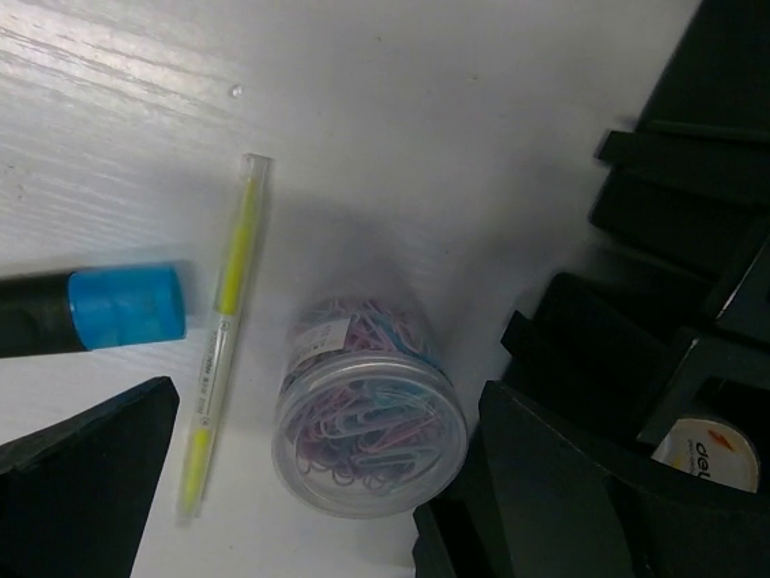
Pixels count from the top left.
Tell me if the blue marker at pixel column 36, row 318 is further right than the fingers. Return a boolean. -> False
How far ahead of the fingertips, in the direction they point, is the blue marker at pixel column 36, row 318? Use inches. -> Around 1.1in
